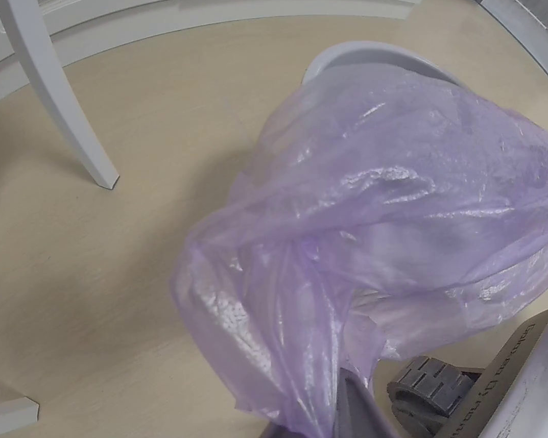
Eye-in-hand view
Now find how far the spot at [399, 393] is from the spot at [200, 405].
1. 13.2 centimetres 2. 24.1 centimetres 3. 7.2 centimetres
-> 2
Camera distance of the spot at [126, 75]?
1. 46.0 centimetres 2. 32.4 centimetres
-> 1
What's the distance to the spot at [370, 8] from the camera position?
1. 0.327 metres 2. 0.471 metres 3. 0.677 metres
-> 3
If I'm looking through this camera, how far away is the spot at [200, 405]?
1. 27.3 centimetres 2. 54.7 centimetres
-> 1
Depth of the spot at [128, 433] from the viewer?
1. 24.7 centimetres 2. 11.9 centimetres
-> 1
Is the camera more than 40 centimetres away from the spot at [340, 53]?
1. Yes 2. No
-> 2
